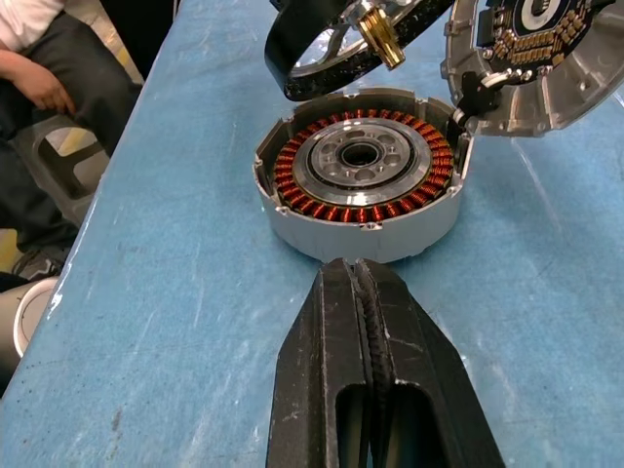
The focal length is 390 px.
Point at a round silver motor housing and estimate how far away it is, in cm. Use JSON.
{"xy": [397, 238], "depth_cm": 14.6}
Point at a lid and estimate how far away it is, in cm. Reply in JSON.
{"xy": [529, 65], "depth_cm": 13.4}
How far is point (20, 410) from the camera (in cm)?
15.8
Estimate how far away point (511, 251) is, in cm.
16.3
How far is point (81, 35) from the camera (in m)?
0.875
